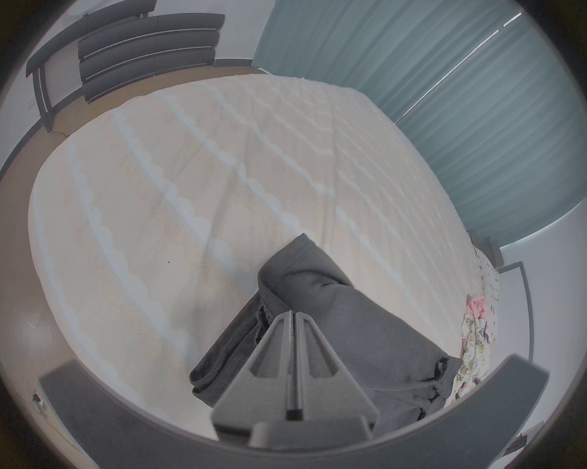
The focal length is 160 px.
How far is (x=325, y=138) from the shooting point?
28.7cm

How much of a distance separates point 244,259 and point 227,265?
0.02 m

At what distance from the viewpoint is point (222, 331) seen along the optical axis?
0.11 m

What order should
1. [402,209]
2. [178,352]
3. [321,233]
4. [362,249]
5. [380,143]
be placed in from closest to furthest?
[178,352] < [321,233] < [362,249] < [402,209] < [380,143]

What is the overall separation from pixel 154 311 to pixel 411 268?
0.38 meters

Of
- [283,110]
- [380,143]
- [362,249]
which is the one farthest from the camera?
[380,143]

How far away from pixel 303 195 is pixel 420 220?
36.7 cm

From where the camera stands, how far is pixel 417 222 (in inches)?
13.44

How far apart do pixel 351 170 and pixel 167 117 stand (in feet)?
1.03

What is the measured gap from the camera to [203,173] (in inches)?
6.06

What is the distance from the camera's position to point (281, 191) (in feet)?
0.62

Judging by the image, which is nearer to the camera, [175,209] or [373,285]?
[175,209]

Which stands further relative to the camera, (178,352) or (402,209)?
(402,209)

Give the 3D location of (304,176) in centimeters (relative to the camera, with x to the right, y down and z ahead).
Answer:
(1.6, -8.3, 21.9)

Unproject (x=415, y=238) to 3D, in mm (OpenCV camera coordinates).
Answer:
(280, 9, 306)

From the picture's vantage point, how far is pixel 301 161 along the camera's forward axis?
0.23m

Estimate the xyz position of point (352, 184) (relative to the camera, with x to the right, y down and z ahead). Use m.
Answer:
(0.103, -0.087, 0.259)

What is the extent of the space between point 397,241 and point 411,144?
97.6 cm

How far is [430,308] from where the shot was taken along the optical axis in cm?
25.2

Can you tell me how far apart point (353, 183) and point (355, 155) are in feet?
0.34

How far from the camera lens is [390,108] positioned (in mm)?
961

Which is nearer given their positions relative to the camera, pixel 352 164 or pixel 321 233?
pixel 321 233

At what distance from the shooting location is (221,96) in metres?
0.21
